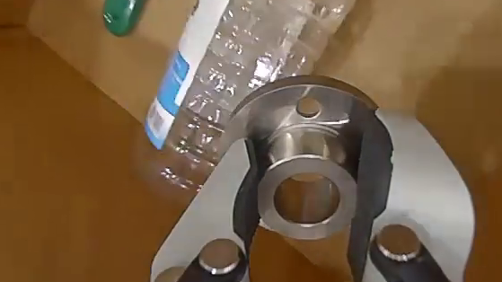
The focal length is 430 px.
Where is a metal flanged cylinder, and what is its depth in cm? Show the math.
Position in the image: (303, 127)
Edges: (278, 232), (311, 77)
Span in the image = √((311 − 278)² + (232 − 77)²) = 158 px
True span ≈ 4.6 cm
Distance from the camera = focal length × true span / span in the image = 430 × 4.6 / 158 = 12.5 cm
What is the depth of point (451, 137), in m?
0.229
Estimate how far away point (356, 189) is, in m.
0.124
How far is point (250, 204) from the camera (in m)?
0.109
